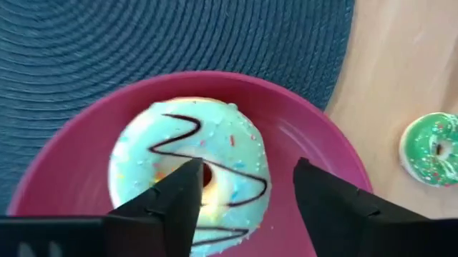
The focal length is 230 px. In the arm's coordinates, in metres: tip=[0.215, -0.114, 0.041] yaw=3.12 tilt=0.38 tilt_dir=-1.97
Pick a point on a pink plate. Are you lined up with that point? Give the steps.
Pink plate: pixel (314, 143)
Where the gripper would land: (251, 170)
Offset right in the image ≈ 0.043 m
Offset up in the image ≈ 0.012 m
Image right, in the arm's axes = (cos(yaw), sin(yaw)) = (cos(3.12), sin(3.12)) = (-1.000, 0.022)
Image up, in the arm's axes = (-sin(yaw), cos(yaw)) = (-0.022, -1.000)
Move = offset right × image right + offset up × image up = 0.043 × (-1.000, 0.022) + 0.012 × (-0.022, -1.000) = (-0.043, -0.011) m
New position = tip + move = (0.215, -0.114) + (-0.043, -0.011) = (0.172, -0.125) m
Distance to move = √((-0.043)² + (-0.011)²) = 0.044 m
Lined up (within 0.02 m)? 0.044 ≥ 0.02, so no
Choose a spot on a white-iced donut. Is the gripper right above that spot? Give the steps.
White-iced donut: pixel (214, 135)
Where the gripper would land: (251, 170)
Offset right in the image ≈ -0.017 m
Offset up in the image ≈ 0.017 m
Image right, in the arm's axes = (cos(yaw), sin(yaw)) = (cos(3.12), sin(3.12)) = (-1.000, 0.022)
Image up, in the arm's axes = (-sin(yaw), cos(yaw)) = (-0.022, -1.000)
Move = offset right × image right + offset up × image up = -0.017 × (-1.000, 0.022) + 0.017 × (-0.022, -1.000) = (0.017, -0.017) m
New position = tip + move = (0.215, -0.114) + (0.017, -0.017) = (0.232, -0.131) m
Distance to move = √(0.017² + (-0.017)²) = 0.024 m
Lined up (within 0.02 m)? 0.024 ≥ 0.02, so no
